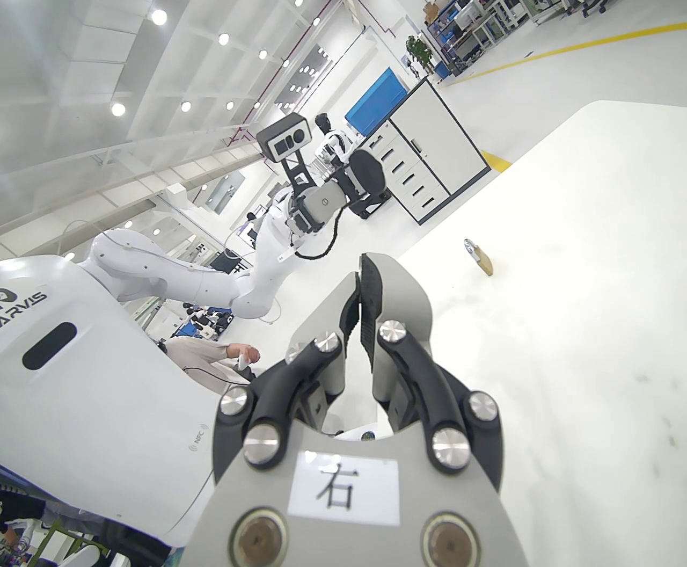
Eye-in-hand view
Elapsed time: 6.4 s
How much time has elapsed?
6.4 seconds have elapsed.

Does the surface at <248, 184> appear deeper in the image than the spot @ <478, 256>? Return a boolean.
True

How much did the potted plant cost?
Can't tell from the photo.

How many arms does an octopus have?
Eight arms

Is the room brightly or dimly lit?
The room is brightly lit.

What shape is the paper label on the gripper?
The label is rectangular.

